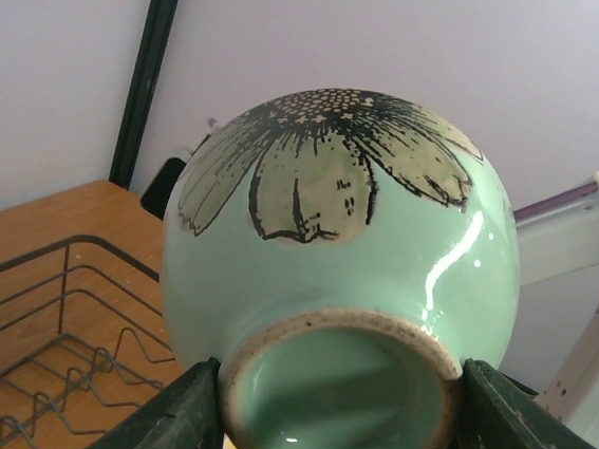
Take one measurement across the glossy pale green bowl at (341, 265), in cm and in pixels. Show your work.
True size ~ 9.4 cm
Opposite edges: (161, 285), (517, 291)
Apparent size = sqrt((517 - 161)**2 + (291 - 285)**2) = 356 px
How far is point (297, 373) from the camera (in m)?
0.091
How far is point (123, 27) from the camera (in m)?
0.632
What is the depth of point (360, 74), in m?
0.650
